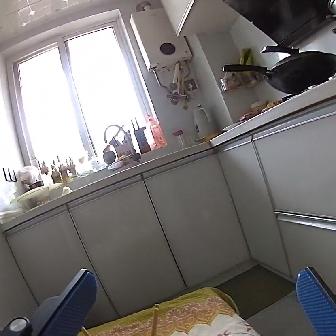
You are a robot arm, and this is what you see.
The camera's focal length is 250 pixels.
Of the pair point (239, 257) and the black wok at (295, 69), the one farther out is point (239, 257).
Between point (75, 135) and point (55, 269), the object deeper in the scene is point (75, 135).
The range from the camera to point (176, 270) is 1.2 m.
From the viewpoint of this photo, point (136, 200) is 1.2 m away.
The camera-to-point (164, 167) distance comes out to 1.3 m.
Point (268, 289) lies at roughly 1.0 m from the camera.
